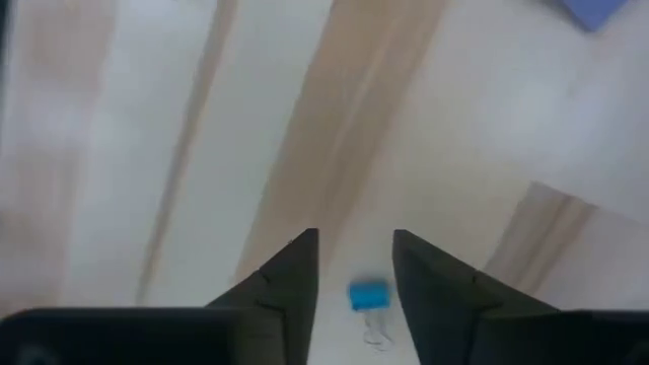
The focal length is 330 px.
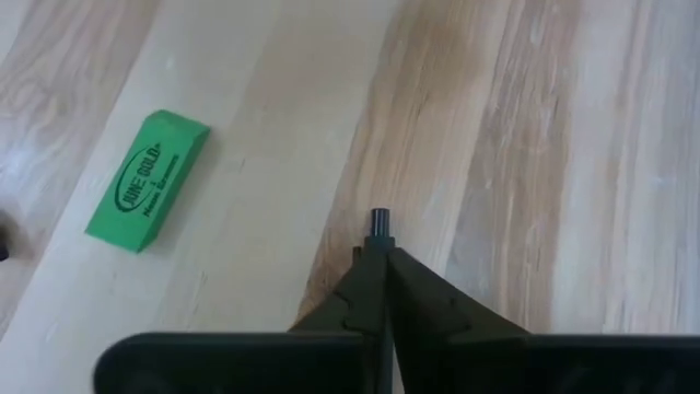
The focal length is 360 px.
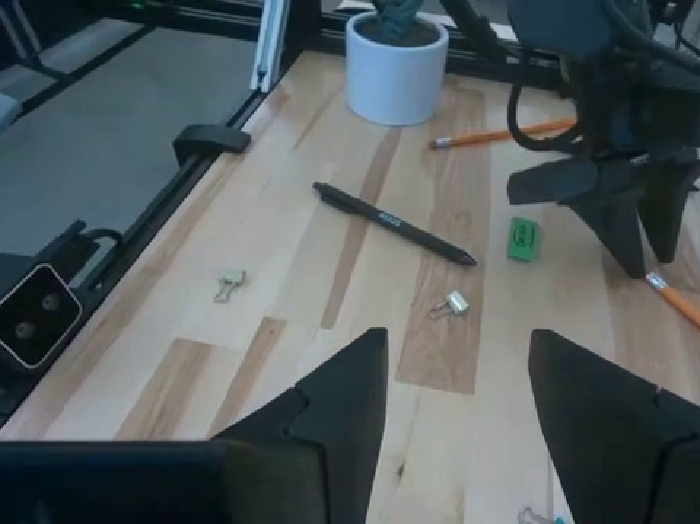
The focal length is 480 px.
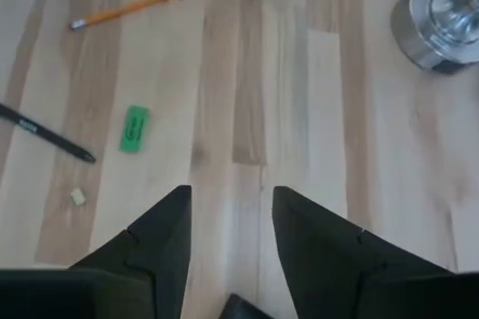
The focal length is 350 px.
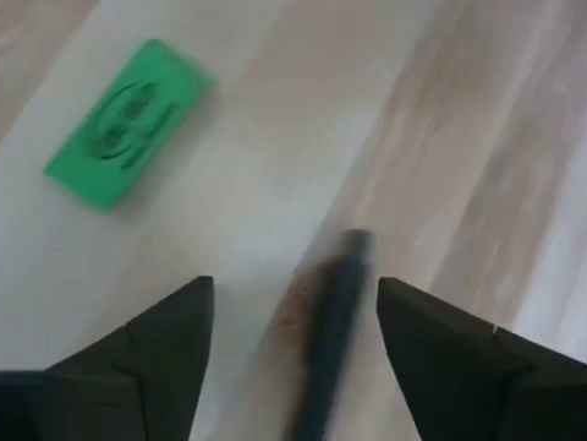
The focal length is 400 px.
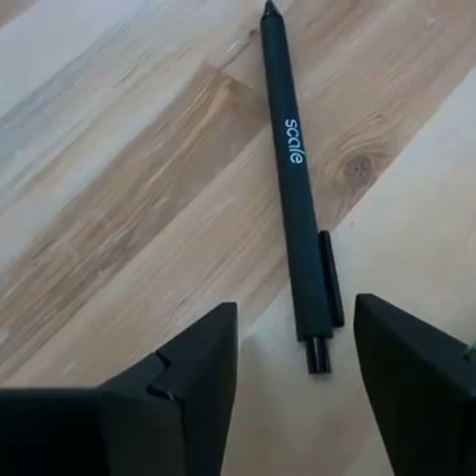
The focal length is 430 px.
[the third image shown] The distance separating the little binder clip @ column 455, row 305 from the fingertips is 7.9in.
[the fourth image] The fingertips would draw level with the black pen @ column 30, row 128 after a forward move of 9.0in.
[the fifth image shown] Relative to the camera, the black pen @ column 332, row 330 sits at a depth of 4.8in.
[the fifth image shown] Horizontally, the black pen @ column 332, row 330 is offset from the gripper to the right.
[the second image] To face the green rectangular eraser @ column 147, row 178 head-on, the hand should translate 3.1in left and 0.8in up.
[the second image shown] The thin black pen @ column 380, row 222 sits 4.8in from the camera.
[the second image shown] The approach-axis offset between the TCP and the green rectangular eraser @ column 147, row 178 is 0.7in.
